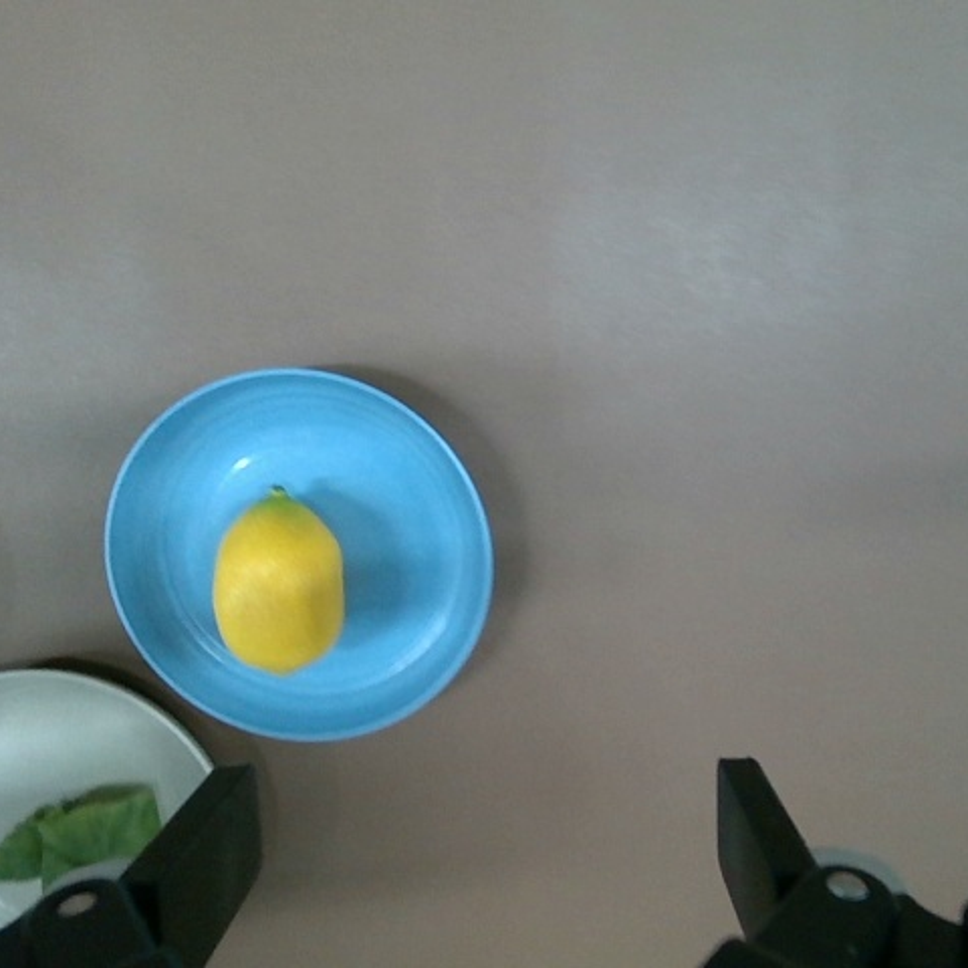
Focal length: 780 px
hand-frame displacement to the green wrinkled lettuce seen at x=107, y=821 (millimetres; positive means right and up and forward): (-222, -151, 243)
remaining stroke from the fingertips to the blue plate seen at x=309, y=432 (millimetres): 247
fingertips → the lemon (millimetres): 221
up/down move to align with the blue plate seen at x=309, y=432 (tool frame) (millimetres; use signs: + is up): 60
